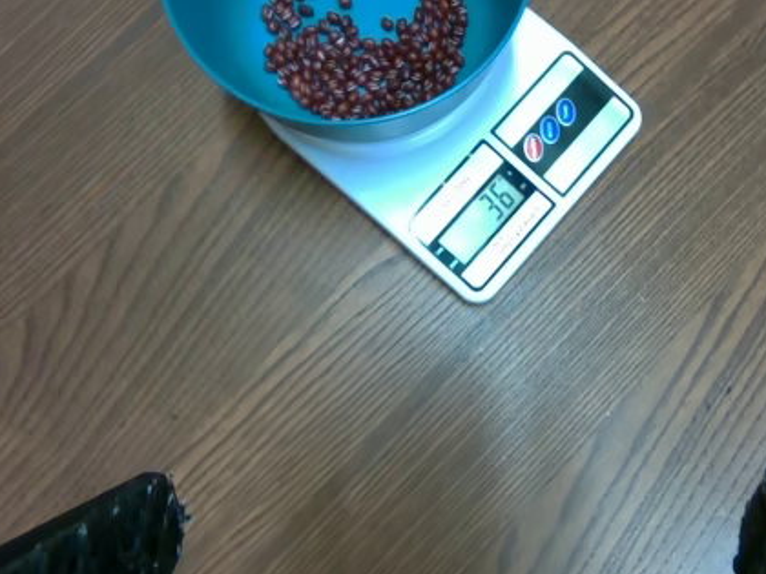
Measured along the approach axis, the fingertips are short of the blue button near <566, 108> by 28.3 cm.
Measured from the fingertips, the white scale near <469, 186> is 25.4 cm away.
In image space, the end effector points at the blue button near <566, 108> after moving up.
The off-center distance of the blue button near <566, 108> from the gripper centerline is 5.6 cm to the right.
